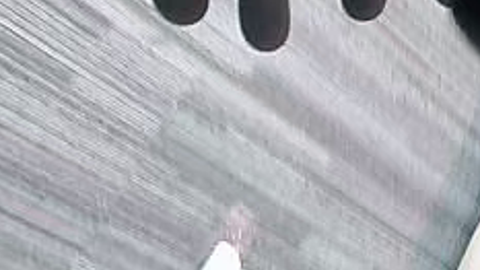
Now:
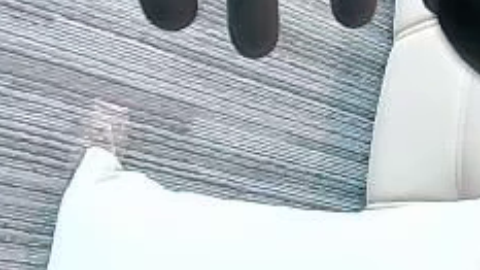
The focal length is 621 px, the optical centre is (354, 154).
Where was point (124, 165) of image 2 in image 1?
[244, 266]
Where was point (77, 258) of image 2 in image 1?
out of view
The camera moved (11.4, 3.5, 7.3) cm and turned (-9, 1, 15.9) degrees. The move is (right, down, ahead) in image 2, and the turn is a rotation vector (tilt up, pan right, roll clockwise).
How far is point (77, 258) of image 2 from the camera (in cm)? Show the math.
Match in image 1: out of view, so can't triangulate
Depth by eye ≈ 50.0 cm
